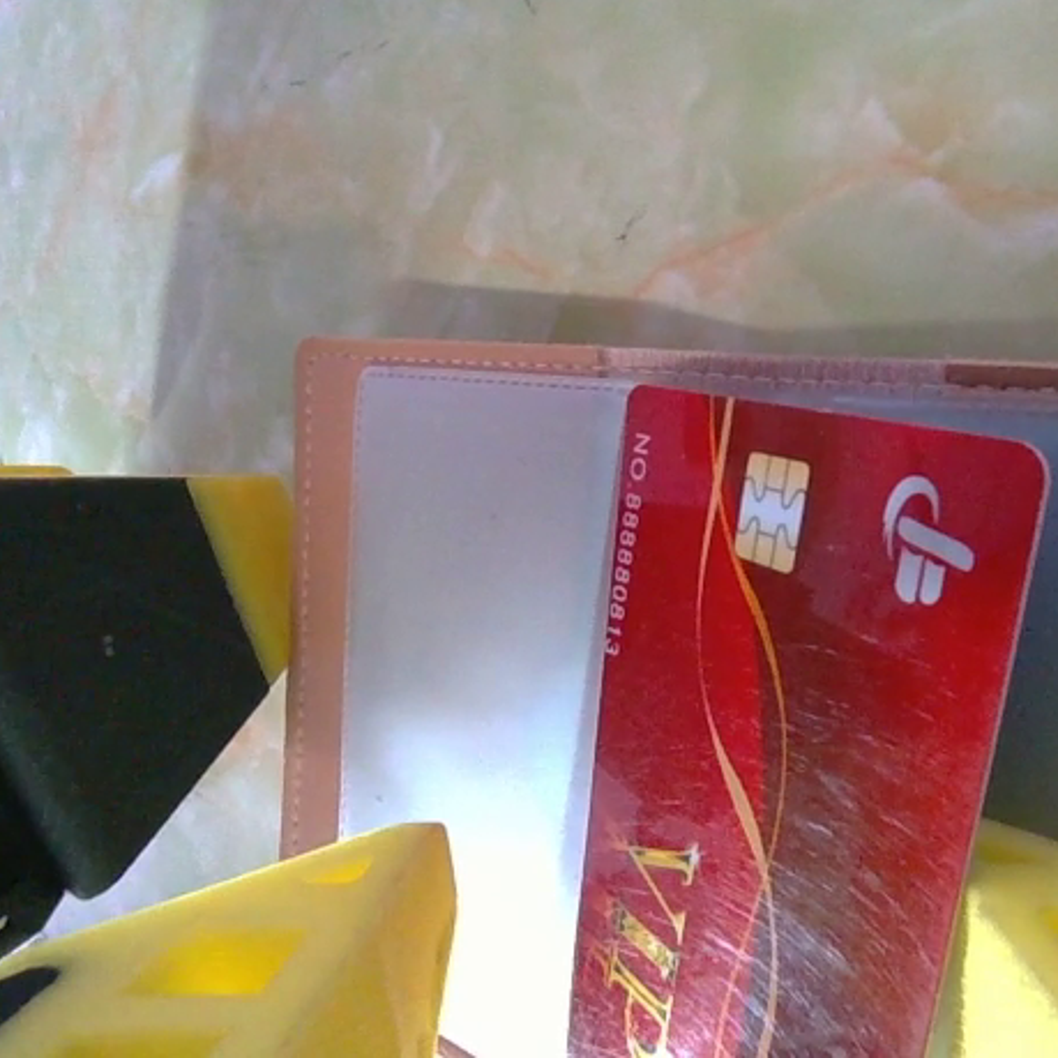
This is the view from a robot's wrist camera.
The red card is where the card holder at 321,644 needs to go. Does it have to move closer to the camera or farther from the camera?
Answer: closer
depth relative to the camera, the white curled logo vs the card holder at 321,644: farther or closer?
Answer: closer
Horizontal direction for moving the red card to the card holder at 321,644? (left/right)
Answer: left
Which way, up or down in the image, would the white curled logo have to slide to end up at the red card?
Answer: down
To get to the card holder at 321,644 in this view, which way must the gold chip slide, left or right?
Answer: left
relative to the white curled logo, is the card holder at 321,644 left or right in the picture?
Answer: left
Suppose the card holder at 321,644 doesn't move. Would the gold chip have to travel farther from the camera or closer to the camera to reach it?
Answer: farther
